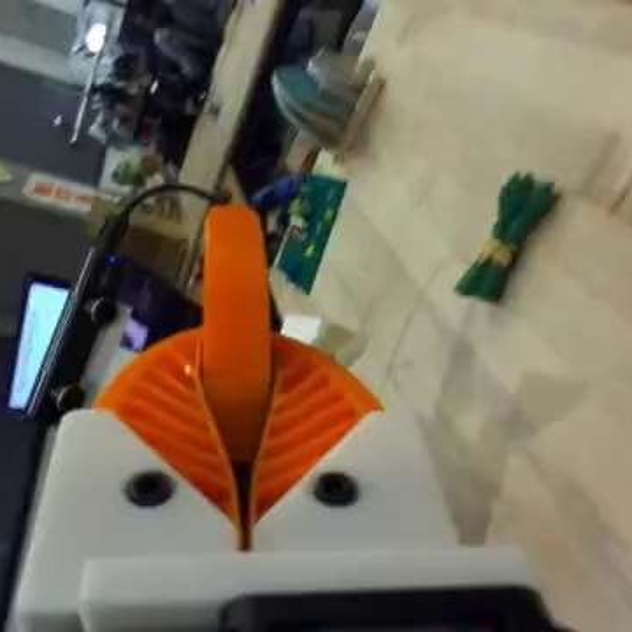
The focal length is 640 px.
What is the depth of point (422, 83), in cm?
70.2
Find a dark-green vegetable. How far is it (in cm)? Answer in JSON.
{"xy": [508, 230], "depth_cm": 46.5}
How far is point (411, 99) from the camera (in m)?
0.716
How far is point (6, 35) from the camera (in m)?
4.753
